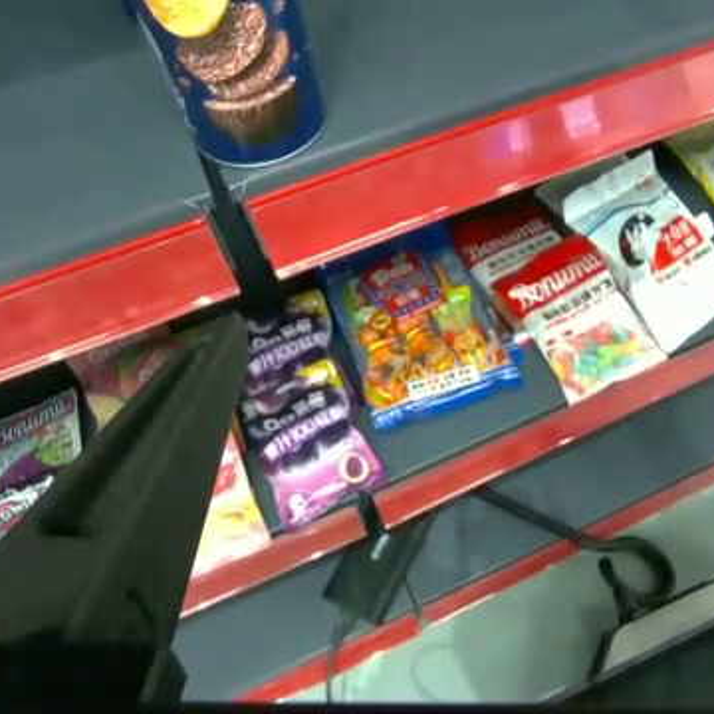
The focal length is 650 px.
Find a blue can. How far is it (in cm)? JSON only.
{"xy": [240, 68], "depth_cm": 26.0}
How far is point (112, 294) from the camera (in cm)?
29.0
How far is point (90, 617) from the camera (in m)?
0.070
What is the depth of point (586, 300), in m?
0.708
